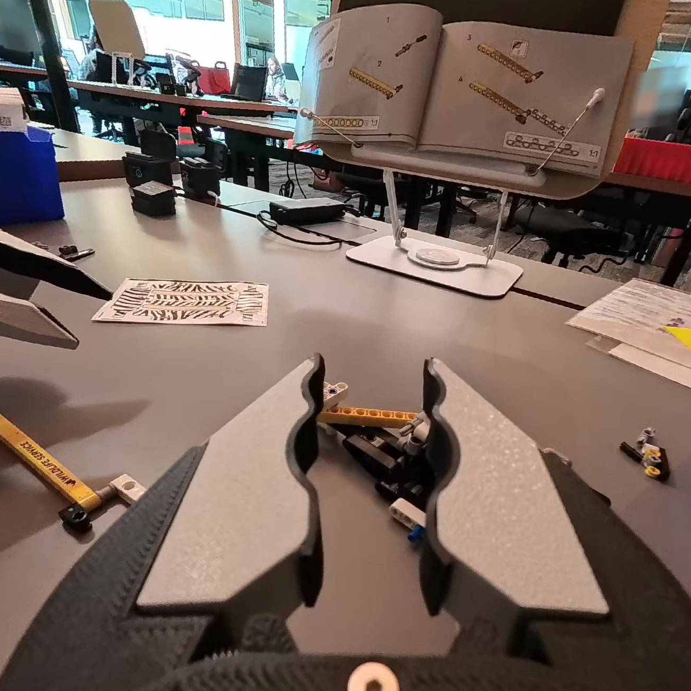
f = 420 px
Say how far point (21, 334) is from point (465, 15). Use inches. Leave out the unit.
19.6
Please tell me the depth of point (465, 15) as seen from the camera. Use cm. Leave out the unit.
47.2
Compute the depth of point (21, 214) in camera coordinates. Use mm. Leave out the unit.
603
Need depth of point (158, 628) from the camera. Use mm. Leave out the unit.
57
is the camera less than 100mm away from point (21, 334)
no
